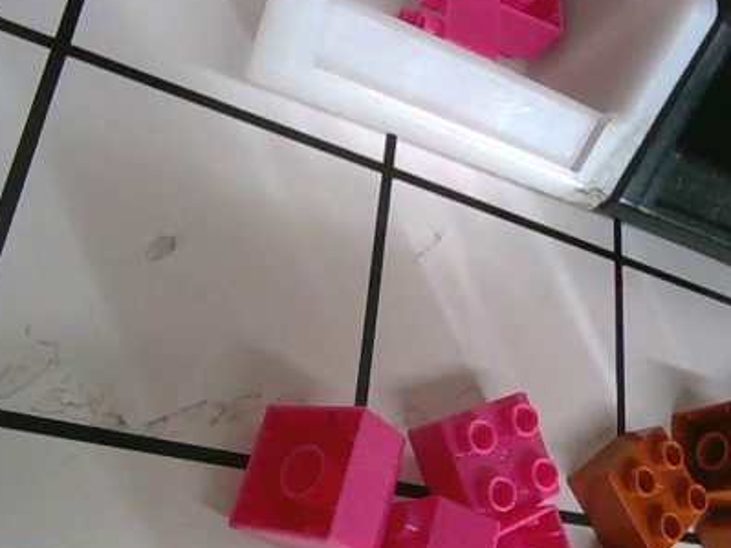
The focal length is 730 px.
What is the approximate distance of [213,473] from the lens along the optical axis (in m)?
0.18

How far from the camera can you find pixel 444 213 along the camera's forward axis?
243 mm

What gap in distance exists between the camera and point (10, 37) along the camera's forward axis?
0.20m

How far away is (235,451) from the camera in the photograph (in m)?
0.19

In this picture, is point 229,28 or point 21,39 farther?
point 229,28

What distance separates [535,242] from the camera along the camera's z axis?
25.7 cm

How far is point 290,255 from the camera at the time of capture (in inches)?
8.36

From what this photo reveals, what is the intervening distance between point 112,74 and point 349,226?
7.8 cm

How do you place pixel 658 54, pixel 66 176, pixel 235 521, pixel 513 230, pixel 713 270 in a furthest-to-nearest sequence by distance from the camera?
pixel 713 270 → pixel 513 230 → pixel 658 54 → pixel 66 176 → pixel 235 521

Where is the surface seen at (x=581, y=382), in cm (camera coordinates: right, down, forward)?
(7.5, 3.7, 24.5)

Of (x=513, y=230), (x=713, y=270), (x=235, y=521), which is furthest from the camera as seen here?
(x=713, y=270)

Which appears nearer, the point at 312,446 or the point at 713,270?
the point at 312,446

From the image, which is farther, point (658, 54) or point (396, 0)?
point (396, 0)

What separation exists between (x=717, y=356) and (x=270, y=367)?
7.33 inches

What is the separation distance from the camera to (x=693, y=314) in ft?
0.93

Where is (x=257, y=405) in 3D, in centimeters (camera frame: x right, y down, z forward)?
(-2.8, 3.5, 19.2)

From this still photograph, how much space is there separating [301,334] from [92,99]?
0.08 m

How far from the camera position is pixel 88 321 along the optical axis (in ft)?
0.59

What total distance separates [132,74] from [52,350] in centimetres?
8.2

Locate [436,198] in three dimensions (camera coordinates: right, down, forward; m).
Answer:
(0.024, -0.025, 0.244)

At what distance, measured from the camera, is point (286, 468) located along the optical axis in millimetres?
171

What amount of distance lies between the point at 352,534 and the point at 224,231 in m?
0.09

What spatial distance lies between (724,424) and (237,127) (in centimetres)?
18.9
